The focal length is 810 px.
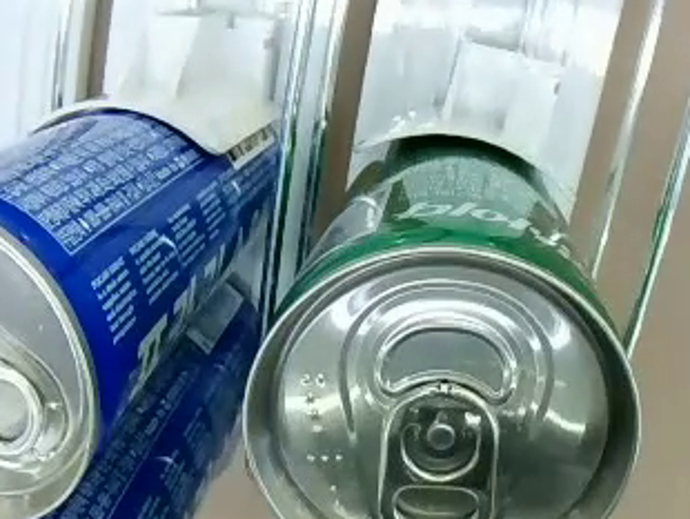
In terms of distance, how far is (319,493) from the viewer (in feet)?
0.326

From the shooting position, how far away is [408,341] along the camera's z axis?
9.8 centimetres

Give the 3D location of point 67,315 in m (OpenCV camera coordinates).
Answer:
(-0.037, 0.006, 0.103)

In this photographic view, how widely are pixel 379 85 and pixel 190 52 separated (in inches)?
2.07

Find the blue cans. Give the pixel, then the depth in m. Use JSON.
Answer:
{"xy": [12, 330], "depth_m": 0.103}

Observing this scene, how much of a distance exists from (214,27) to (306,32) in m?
0.025

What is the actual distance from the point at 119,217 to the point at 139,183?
0.013 m

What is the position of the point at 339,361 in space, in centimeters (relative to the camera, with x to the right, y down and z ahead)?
(-0.1, 1.2, 10.0)

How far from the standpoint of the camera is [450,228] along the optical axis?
0.102 m

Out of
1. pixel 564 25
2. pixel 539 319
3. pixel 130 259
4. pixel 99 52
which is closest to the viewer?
pixel 539 319

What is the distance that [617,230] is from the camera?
230 mm

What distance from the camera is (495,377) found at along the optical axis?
0.096m

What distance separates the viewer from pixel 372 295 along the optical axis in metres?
0.099

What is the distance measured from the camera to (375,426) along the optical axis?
98 millimetres

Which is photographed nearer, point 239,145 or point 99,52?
point 239,145

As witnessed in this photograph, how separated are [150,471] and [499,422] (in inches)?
3.32

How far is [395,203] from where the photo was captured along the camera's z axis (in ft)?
0.390

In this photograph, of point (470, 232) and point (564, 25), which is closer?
point (470, 232)
